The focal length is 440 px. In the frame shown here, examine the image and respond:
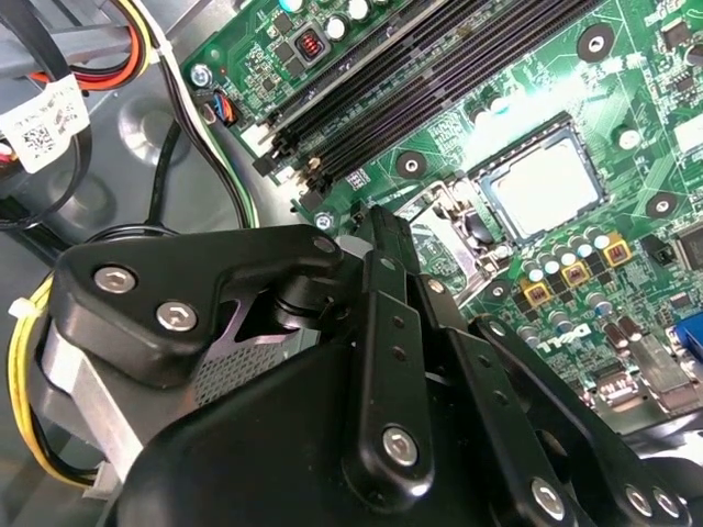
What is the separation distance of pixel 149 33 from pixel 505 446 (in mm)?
152

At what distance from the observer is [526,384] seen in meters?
0.106

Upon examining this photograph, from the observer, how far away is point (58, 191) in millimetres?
197

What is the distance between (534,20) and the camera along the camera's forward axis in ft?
0.470

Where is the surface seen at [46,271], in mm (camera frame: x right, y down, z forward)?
(-141, 5, 199)

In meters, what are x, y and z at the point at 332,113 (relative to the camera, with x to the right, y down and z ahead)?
(-0.007, -0.055, 0.161)

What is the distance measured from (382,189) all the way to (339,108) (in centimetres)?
3.8

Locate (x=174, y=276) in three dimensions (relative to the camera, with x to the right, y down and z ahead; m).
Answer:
(-0.033, 0.003, 0.082)

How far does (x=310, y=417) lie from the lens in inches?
2.73

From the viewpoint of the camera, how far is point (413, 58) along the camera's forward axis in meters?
0.150

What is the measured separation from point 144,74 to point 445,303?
14.6 centimetres

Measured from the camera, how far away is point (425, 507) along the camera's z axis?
6.4 centimetres

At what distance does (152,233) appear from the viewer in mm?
203

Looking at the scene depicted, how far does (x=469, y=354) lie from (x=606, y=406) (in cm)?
18.7

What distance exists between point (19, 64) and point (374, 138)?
0.356ft

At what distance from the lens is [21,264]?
0.190m

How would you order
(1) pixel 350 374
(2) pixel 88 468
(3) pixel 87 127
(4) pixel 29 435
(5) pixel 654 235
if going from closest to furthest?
(1) pixel 350 374 → (3) pixel 87 127 → (4) pixel 29 435 → (2) pixel 88 468 → (5) pixel 654 235

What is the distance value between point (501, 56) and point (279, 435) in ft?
0.468

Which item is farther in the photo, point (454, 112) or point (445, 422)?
point (454, 112)

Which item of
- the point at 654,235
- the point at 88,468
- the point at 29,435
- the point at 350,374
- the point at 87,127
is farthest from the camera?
the point at 654,235

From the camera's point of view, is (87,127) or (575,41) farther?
(575,41)

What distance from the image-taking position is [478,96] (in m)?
0.160

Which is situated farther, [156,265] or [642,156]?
[642,156]
